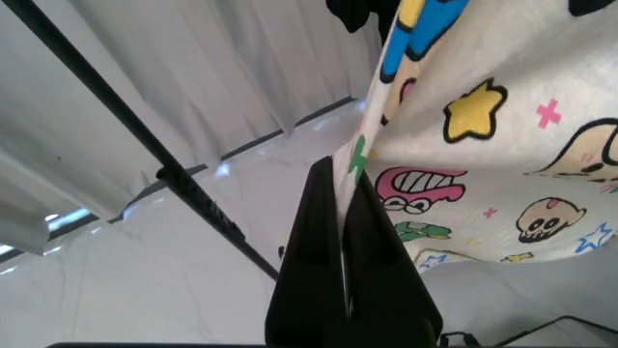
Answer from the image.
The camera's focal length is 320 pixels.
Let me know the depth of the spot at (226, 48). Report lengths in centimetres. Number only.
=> 123.0
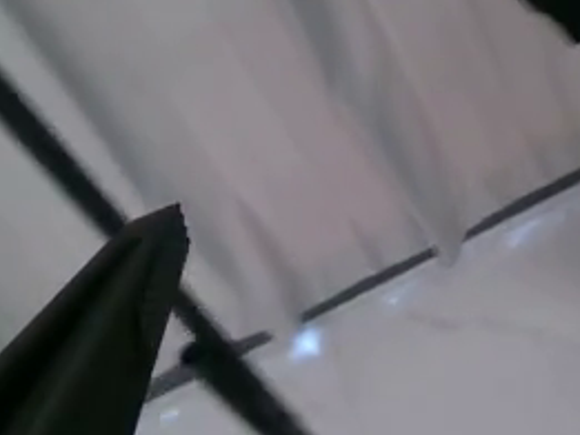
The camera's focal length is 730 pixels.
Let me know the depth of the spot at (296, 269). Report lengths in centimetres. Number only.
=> 158.6
